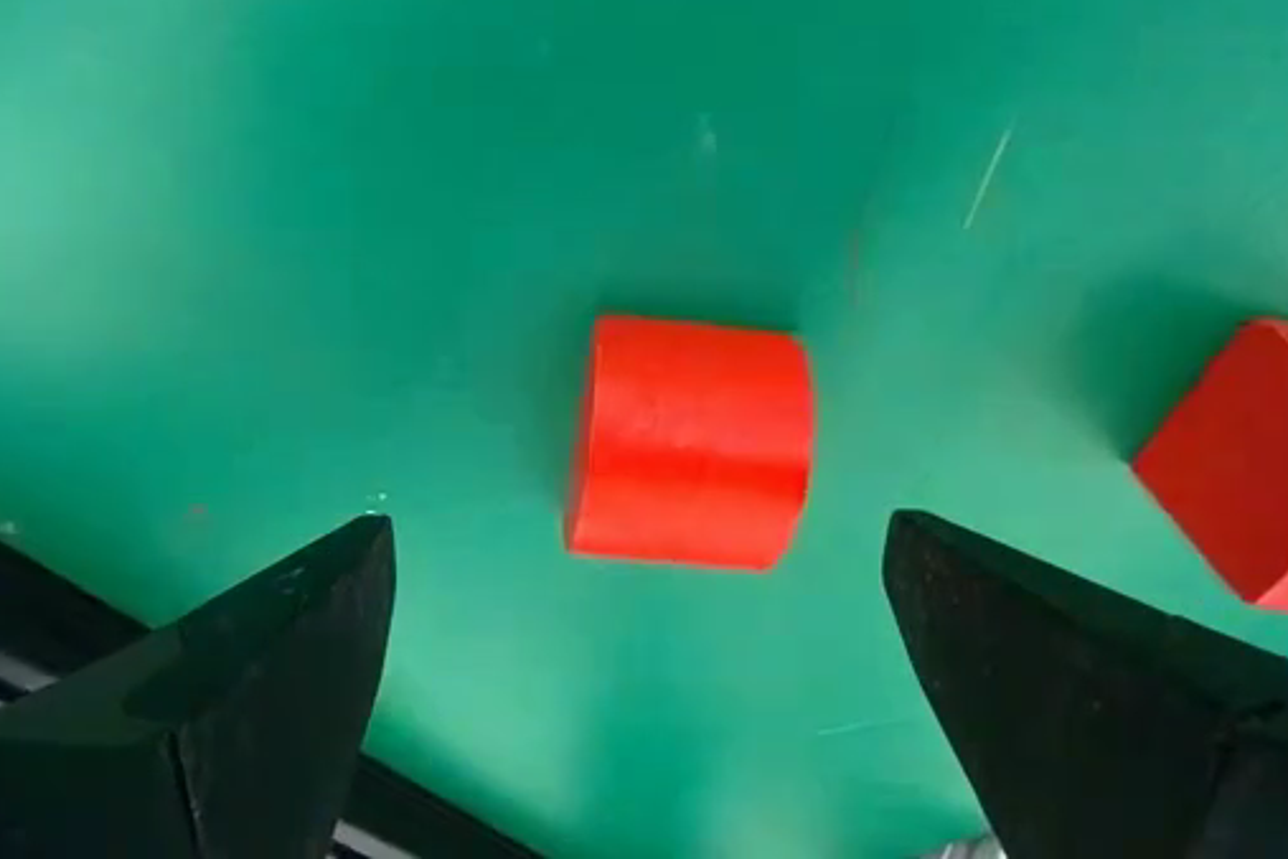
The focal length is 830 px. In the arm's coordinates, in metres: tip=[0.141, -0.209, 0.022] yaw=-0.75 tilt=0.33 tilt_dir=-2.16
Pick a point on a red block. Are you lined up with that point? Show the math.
Red block: at (687, 440)
Going straight down, the gripper lands at: (634, 544)
Offset right in the picture ≈ 0.006 m
Offset up in the picture ≈ 0.017 m
Picture right, in the arm's axes = (cos(yaw), sin(yaw)) = (cos(-0.75), sin(-0.75)) = (0.732, -0.682)
Picture up, in the arm's axes = (-sin(yaw), cos(yaw)) = (0.682, 0.732)
Move = offset right * picture right + offset up * picture up = 0.006 * (0.732, -0.682) + 0.017 * (0.682, 0.732) = (0.016, 0.008) m
Target = tip + move = (0.141, -0.209) + (0.016, 0.008) = (0.157, -0.201) m
Distance to move = sqrt(0.016^2 + 0.008^2) = 0.018 m
Lined up (within 0.02 m)? 0.018 < 0.02, so yes
